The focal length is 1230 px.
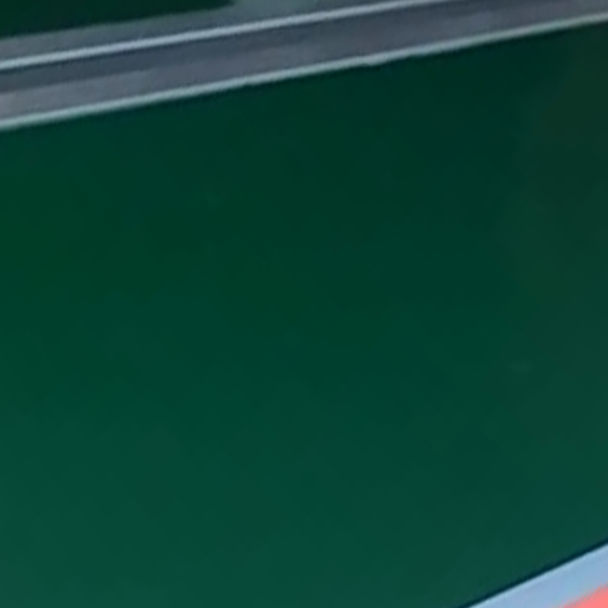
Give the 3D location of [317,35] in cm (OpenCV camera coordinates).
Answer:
(0.9, -18.5, 83.9)

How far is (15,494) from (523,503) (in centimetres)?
51.3

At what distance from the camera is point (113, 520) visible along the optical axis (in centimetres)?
98.0

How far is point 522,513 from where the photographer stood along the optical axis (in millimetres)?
1204

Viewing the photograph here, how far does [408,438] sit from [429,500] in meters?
0.07

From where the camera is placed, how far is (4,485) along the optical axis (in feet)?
3.02

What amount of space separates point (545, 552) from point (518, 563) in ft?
0.10

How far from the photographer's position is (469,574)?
117.8 cm

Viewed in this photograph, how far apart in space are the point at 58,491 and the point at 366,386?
288mm

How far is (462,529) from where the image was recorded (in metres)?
1.18

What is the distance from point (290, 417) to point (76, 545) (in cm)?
20.6

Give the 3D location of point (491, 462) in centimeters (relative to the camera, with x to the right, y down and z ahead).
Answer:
(18.0, 15.2, 118.2)

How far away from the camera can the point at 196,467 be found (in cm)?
101.3

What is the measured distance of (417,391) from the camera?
3.716ft

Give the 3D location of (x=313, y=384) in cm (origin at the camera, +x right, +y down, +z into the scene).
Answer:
(0.9, 6.9, 105.7)

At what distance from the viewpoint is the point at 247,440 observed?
1036 millimetres

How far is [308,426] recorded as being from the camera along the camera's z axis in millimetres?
1074
